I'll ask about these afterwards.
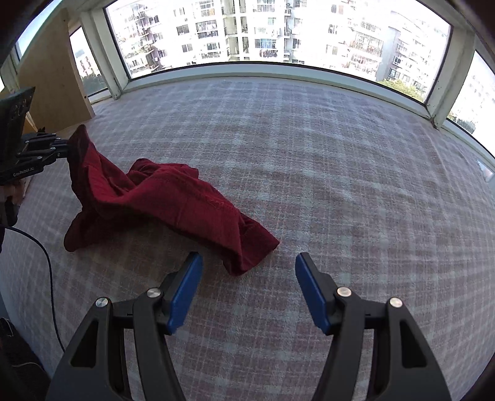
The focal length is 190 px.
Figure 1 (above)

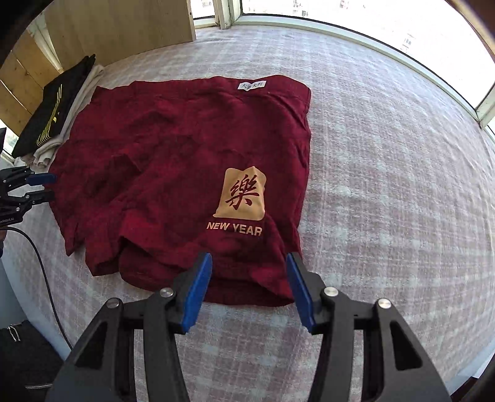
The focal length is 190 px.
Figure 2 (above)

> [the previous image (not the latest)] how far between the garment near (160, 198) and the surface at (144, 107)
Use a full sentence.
The garment near (160, 198) and the surface at (144, 107) sit about 0.335 metres from each other.
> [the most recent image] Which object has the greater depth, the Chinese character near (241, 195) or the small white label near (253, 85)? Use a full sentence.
Between the small white label near (253, 85) and the Chinese character near (241, 195), the one that lies farther from the camera is the small white label.
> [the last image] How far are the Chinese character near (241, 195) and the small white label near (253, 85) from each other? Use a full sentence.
The straight-line distance between the Chinese character near (241, 195) and the small white label near (253, 85) is 0.136 metres.
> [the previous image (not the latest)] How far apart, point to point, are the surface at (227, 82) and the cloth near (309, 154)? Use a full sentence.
In the real scene, the surface at (227, 82) and the cloth near (309, 154) are separated by 0.258 metres, point to point.
